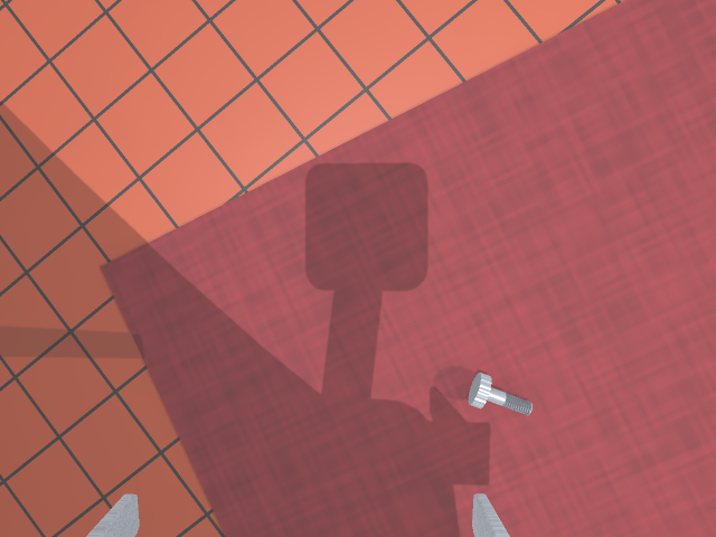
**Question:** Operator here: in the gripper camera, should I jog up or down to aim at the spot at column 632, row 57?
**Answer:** up

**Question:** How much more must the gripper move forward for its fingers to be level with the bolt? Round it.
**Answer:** 0.09 m

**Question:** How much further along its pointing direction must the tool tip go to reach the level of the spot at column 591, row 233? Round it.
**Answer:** 0.10 m

